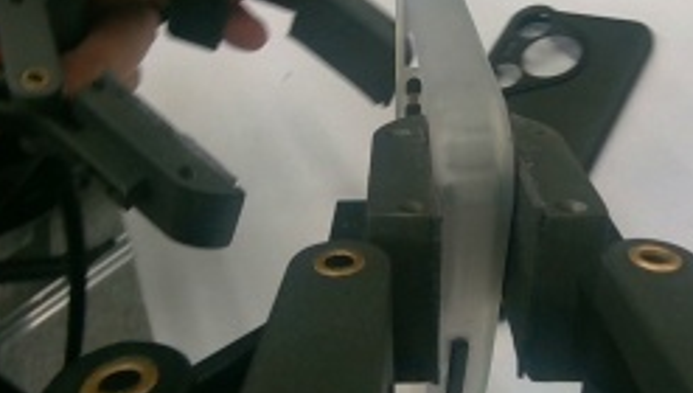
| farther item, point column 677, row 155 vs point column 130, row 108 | point column 677, row 155 |
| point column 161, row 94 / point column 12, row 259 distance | 1115 millimetres |
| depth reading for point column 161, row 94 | 443 millimetres |
